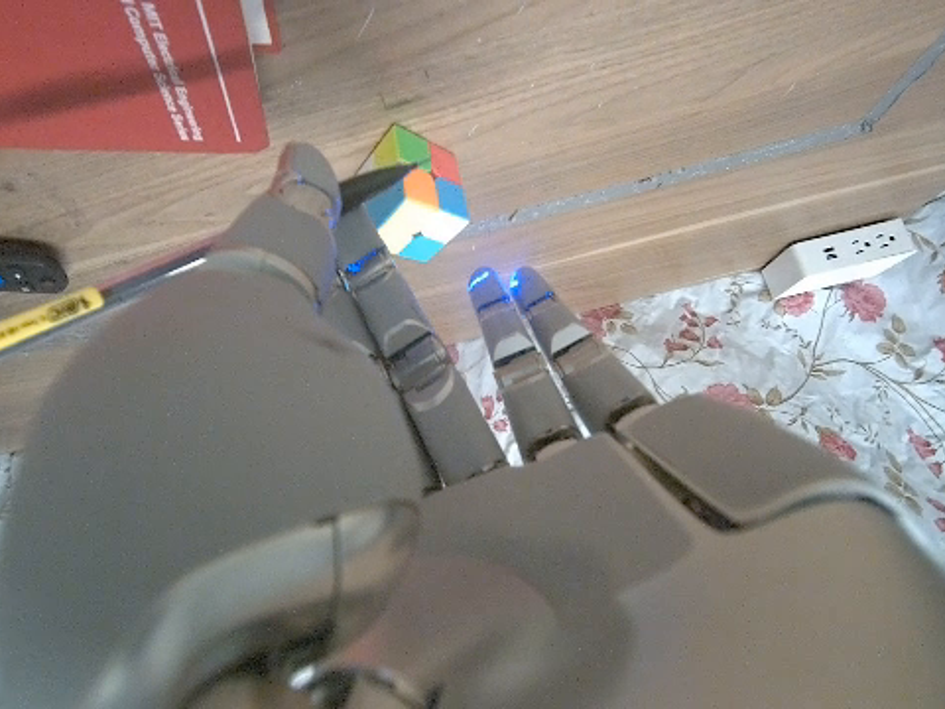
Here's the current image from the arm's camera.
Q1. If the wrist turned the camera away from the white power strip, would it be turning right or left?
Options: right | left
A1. left

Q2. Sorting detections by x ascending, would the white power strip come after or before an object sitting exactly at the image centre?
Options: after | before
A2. after

